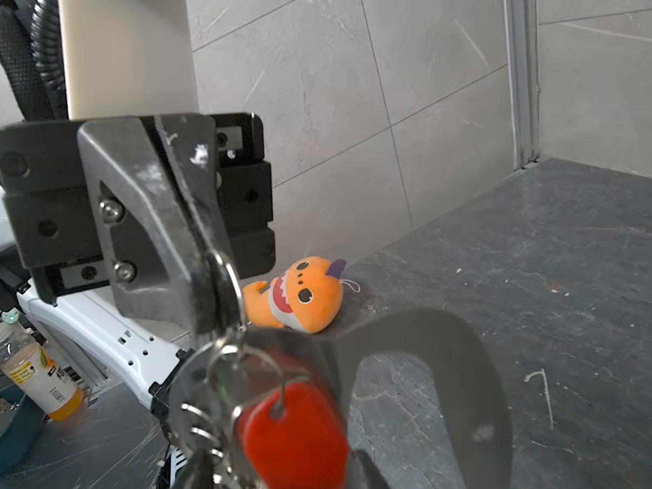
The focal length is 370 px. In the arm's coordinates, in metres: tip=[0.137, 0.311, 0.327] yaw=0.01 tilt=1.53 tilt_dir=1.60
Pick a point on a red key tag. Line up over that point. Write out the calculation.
Red key tag: at (292, 455)
Spot straight below the gripper: (275, 464)
Error right in the image: about 0.009 m
Error up in the image: about -0.007 m, after correcting for the viewing angle (in raw pixels, the point is above the landing spot)
Image right, in the arm's axes = (cos(yaw), sin(yaw)) = (cos(0.01), sin(0.01)) = (1.000, 0.010)
Image up, in the arm's axes = (-sin(yaw), cos(yaw)) = (-0.010, 1.000)
Move = error right * image right + error up * image up = 0.009 * (1.000, 0.010) + (-0.007) * (-0.010, 1.000) = (0.009, -0.007) m
Goal = tip + move = (0.137, 0.311) + (0.009, -0.007) = (0.146, 0.304) m
Distance to move = sqrt(0.009^2 + (-0.007)^2) = 0.011 m
Lined up already (within 0.02 m)? 0.011 < 0.02, so yes
